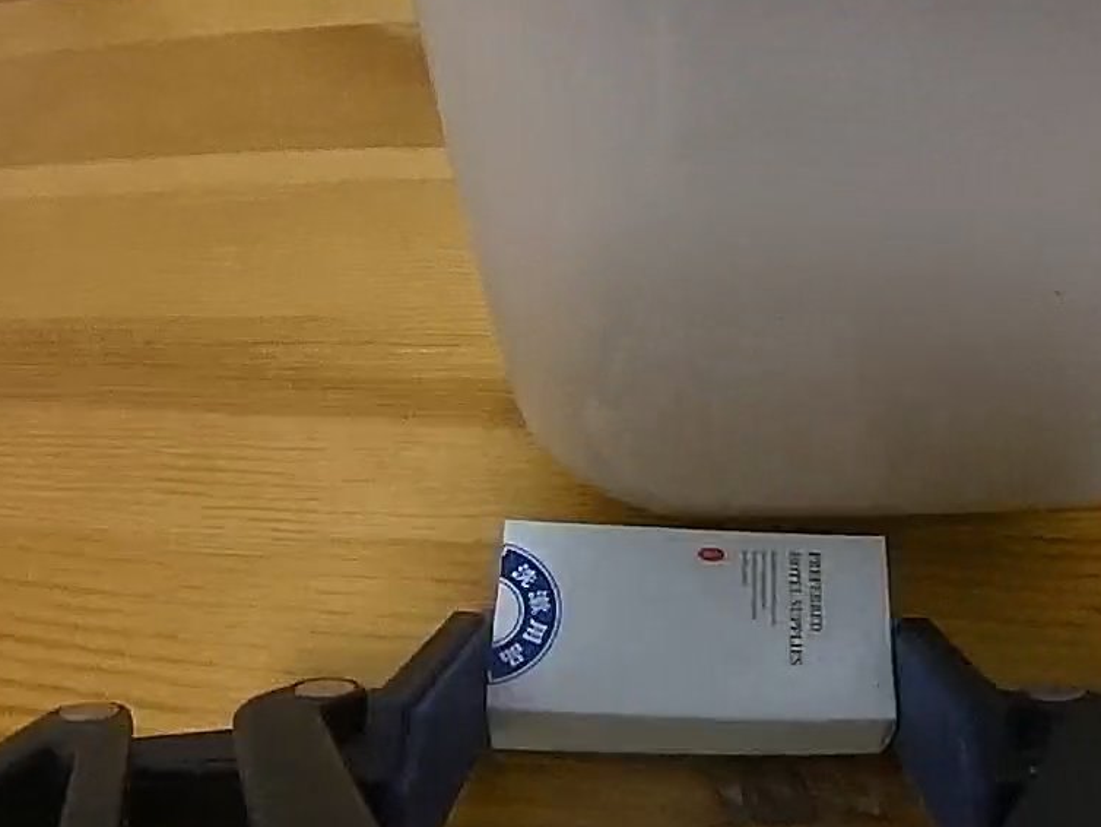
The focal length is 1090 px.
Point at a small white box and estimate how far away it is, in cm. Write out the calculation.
Location: (631, 636)
Edges: (690, 753), (696, 531)
Apparent span = √((696 - 690)² + (753 - 531)²) = 222 px
Physical span ≈ 3.2 cm
Distance from the camera = focal length × physical span / apparent span = 1090 × 3.2 / 222 = 15.7 cm
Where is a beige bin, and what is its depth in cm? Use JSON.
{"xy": [1003, 29], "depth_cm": 8.5}
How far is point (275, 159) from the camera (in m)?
0.230
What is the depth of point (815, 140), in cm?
9.7
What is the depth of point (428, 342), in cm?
20.2
